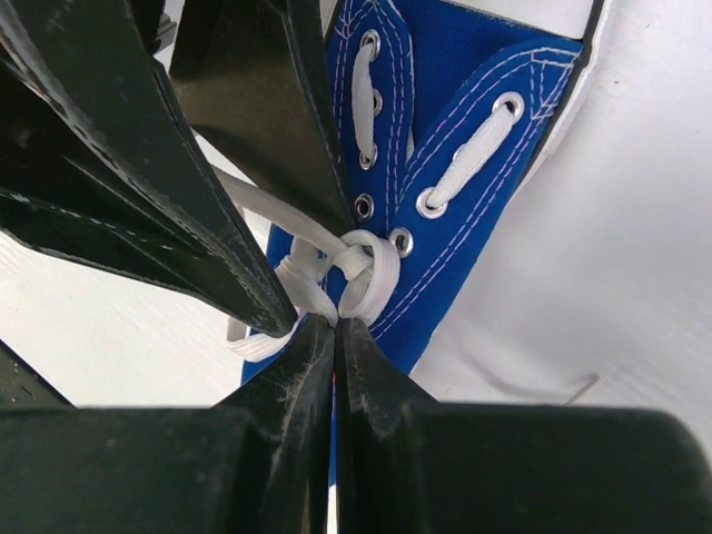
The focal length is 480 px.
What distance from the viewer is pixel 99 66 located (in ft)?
0.24

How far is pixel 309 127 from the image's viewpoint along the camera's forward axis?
0.428 ft

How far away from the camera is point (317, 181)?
144 mm

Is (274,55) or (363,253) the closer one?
(274,55)

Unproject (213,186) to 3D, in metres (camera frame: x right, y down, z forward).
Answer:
(-0.031, -0.017, 0.103)

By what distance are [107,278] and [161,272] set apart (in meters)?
0.16

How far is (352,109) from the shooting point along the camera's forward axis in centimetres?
16.0

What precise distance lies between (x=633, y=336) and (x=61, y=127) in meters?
0.20

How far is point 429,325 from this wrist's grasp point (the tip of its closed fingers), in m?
0.03

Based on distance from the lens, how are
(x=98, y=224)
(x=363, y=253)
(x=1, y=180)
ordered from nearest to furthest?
(x=1, y=180) → (x=98, y=224) → (x=363, y=253)

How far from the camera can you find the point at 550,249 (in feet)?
0.60

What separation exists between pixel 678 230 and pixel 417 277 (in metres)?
0.10

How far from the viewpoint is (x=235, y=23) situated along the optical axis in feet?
0.39

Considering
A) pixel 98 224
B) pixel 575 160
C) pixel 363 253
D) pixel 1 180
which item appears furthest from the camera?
pixel 575 160

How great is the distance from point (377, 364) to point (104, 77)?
0.07 metres

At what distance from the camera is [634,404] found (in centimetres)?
19.6

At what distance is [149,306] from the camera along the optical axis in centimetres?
26.3

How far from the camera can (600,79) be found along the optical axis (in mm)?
163

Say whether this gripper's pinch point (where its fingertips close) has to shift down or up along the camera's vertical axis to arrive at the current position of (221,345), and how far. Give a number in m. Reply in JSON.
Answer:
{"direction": "down", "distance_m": 0.024}

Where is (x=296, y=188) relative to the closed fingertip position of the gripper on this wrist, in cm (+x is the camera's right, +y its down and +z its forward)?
(-1.2, -4.2, 0.1)

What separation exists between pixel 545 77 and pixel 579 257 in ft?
0.24

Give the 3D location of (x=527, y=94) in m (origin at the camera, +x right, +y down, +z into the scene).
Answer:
(0.048, -0.048, 0.134)

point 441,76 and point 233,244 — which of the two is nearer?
point 233,244

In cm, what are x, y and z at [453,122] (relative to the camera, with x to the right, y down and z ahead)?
(2.7, -4.0, 13.5)

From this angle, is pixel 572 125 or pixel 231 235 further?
pixel 572 125

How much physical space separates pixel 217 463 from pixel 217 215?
0.08 metres

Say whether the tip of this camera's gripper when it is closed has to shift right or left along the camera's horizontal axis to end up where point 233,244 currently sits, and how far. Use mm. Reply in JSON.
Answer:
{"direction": "left", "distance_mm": 22}
